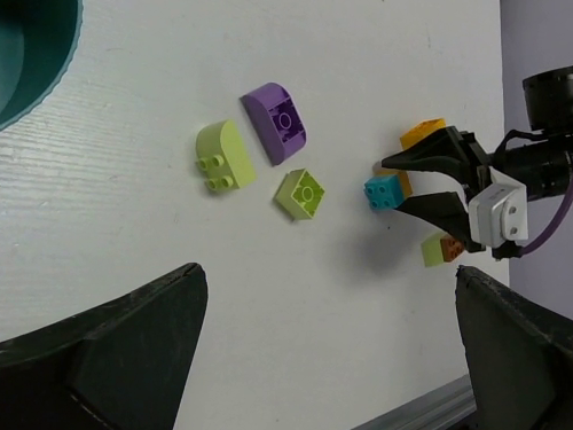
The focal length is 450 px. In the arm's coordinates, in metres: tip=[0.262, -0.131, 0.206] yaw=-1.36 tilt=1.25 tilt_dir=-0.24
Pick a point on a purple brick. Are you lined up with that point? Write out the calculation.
Purple brick: at (268, 104)
Going straight down, the gripper lands at: (82, 278)
Error right in the picture ≈ 0.118 m
Error up in the picture ≈ 0.139 m
Picture right, in the arm's axes = (cos(yaw), sin(yaw)) = (cos(-1.36), sin(-1.36)) = (0.209, -0.978)
Picture up, in the arm's axes = (-sin(yaw), cos(yaw)) = (0.978, 0.209)
Move = error right × picture right + error up × picture up = 0.118 × (0.209, -0.978) + 0.139 × (0.978, 0.209) = (0.161, -0.086) m
New position = tip + move = (0.262, -0.131) + (0.161, -0.086) = (0.423, -0.217) m
Distance to move = √(0.161² + (-0.086)²) = 0.183 m
Lined up (within 0.02 m)? 0.183 ≥ 0.02, so no
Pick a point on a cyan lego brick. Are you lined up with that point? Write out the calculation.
Cyan lego brick: at (383, 190)
Going straight down, the gripper lands at: (82, 278)
Error right in the picture ≈ 0.279 m
Error up in the picture ≈ 0.096 m
Picture right, in the arm's axes = (cos(yaw), sin(yaw)) = (cos(-1.36), sin(-1.36)) = (0.209, -0.978)
Picture up, in the arm's axes = (-sin(yaw), cos(yaw)) = (0.978, 0.209)
Move = error right × picture right + error up × picture up = 0.279 × (0.209, -0.978) + 0.096 × (0.978, 0.209) = (0.152, -0.253) m
New position = tip + move = (0.262, -0.131) + (0.152, -0.253) = (0.414, -0.384) m
Distance to move = √(0.152² + (-0.253)²) = 0.295 m
Lined up (within 0.02 m)? 0.295 ≥ 0.02, so no
